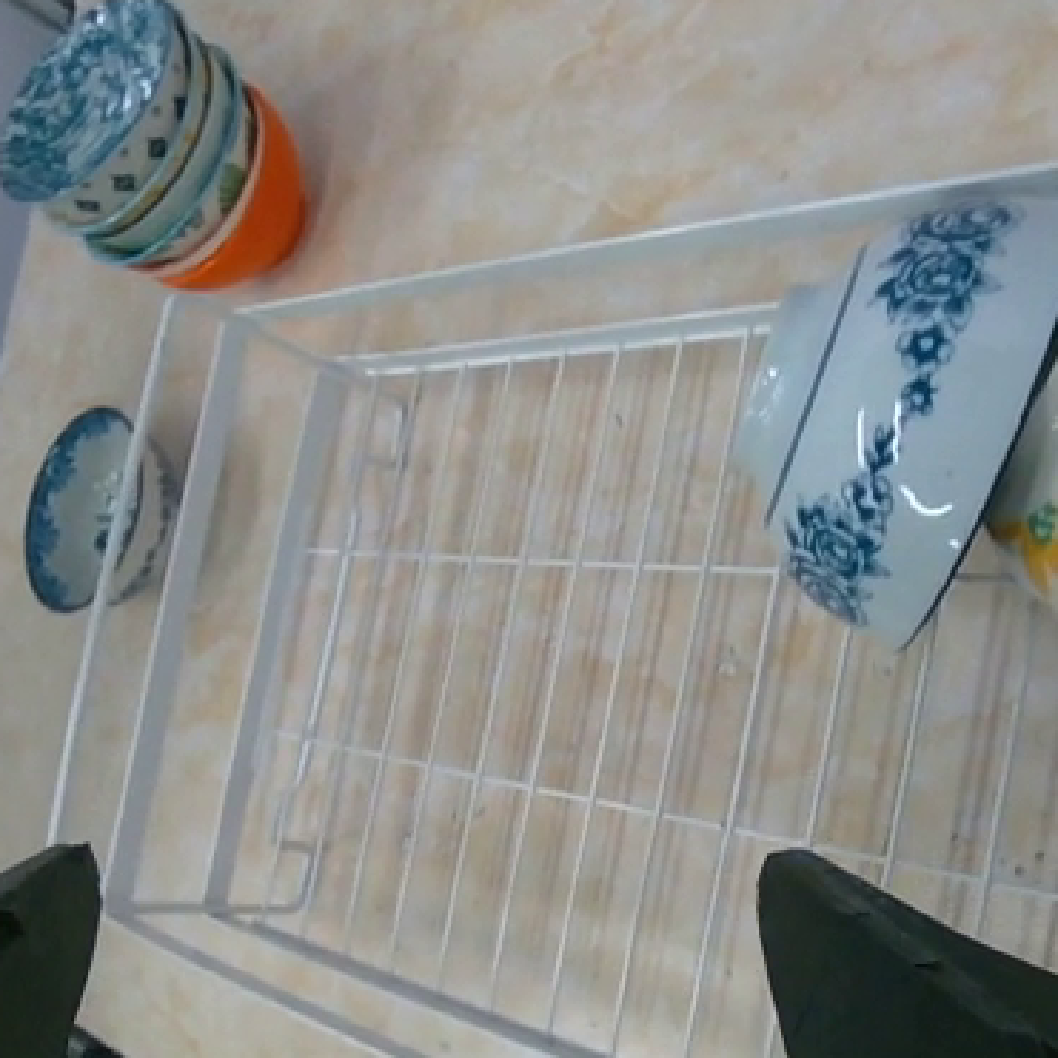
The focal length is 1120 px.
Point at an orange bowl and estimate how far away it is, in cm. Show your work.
Location: (266, 238)
Edge pixels: (208, 289), (290, 132)
Size in the image = √((290 − 208)² + (289 − 132)²) = 177 px
Real size ≈ 9.1 cm
Depth = focal length × real size ÷ size in the image = 1120 × 9.1 ÷ 177 = 57.6 cm
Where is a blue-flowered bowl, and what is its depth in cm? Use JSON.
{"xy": [101, 98], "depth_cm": 53.2}
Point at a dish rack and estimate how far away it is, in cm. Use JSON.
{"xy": [526, 694], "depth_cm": 47.8}
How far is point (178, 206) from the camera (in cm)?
54.1
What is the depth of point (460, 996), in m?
0.48
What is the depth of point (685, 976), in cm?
41.1
